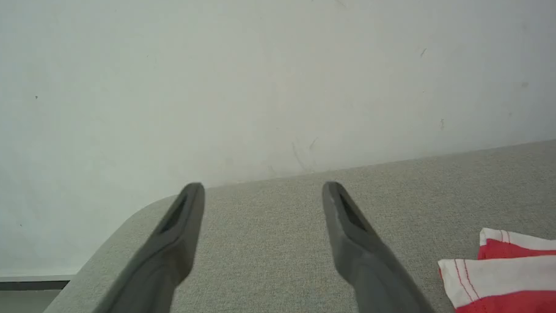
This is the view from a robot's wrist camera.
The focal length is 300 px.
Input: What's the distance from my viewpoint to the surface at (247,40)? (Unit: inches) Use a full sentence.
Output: The camera sees the surface at (247,40) at a depth of 18.8 inches.
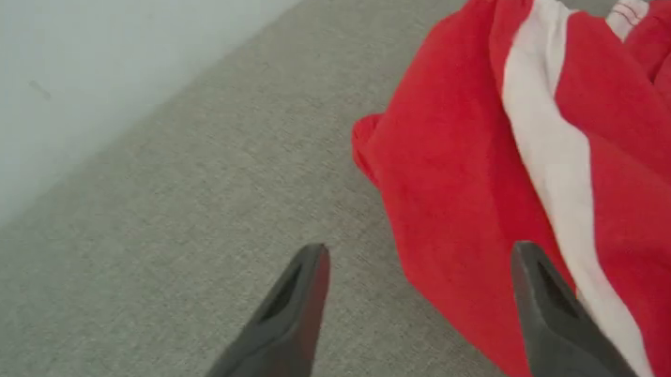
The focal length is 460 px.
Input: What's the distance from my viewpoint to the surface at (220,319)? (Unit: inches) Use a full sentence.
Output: The camera sees the surface at (220,319) at a depth of 9.3 inches.
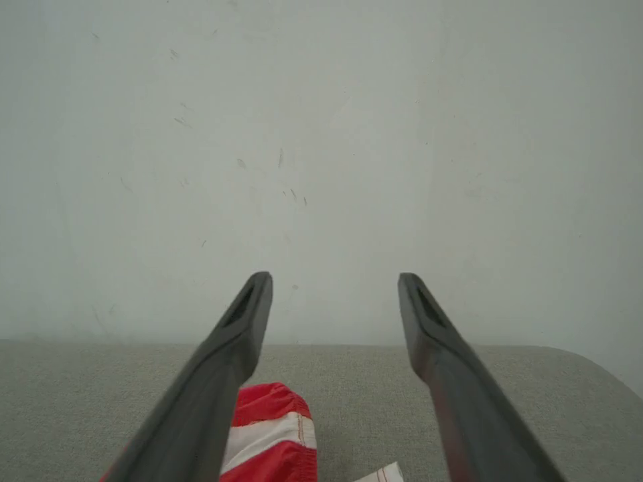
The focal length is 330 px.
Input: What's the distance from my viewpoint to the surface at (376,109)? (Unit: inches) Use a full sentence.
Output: The camera sees the surface at (376,109) at a depth of 18.1 inches.
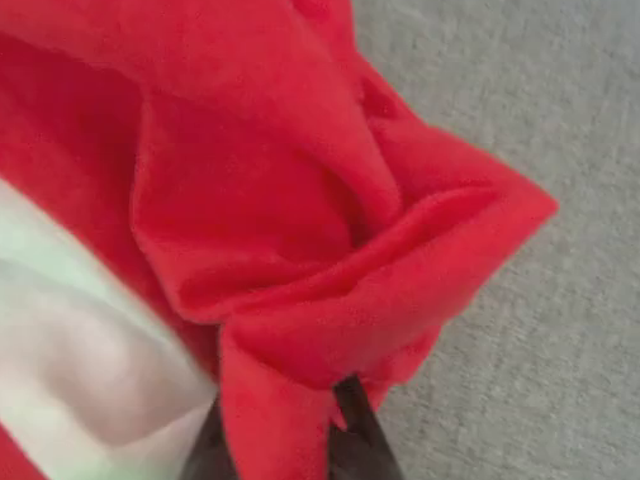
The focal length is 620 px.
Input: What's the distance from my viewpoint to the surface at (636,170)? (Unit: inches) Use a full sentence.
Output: The camera sees the surface at (636,170) at a depth of 6.1 inches.
